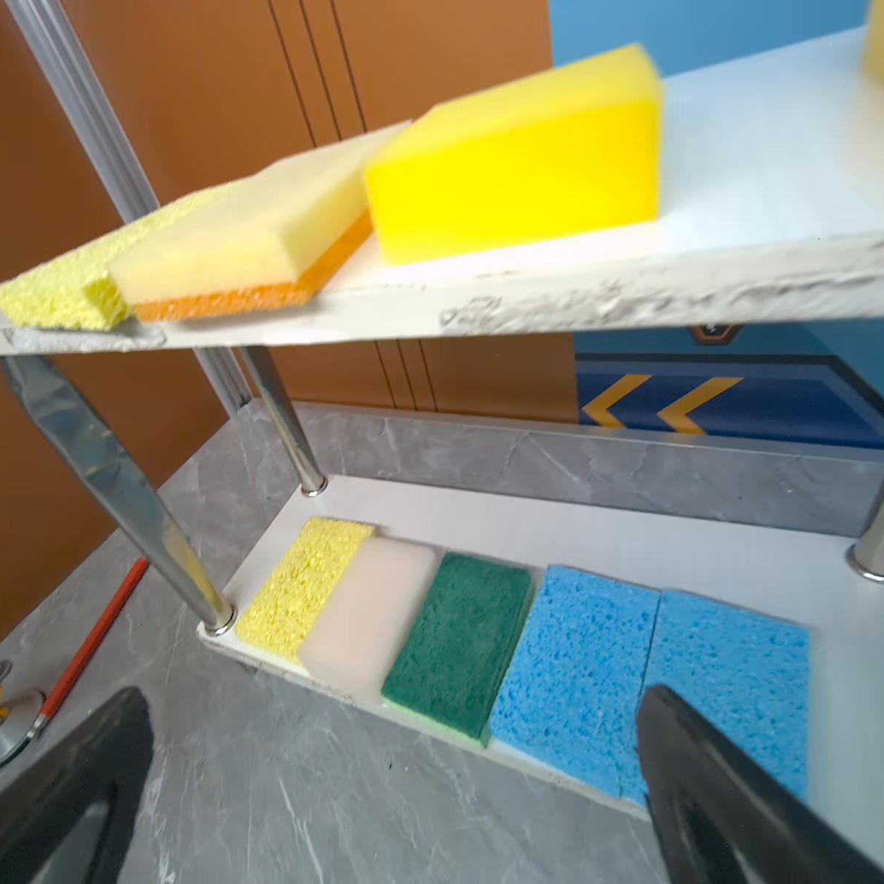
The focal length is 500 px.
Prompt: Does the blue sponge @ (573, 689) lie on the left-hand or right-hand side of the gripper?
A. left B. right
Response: B

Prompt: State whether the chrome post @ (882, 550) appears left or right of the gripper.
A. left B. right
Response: B

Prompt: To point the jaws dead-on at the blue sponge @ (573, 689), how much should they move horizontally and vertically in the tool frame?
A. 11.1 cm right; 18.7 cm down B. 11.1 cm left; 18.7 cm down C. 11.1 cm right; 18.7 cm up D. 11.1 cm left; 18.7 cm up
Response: A

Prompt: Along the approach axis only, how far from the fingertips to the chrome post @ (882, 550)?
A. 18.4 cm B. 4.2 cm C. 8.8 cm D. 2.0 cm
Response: A

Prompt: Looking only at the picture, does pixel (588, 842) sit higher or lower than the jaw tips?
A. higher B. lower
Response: B

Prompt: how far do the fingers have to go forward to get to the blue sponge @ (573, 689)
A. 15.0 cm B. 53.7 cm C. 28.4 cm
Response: A

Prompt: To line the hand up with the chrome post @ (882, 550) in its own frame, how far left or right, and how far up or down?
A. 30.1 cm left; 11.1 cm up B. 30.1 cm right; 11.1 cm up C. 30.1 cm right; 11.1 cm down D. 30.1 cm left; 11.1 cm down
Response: C

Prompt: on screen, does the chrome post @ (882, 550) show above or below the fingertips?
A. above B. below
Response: A

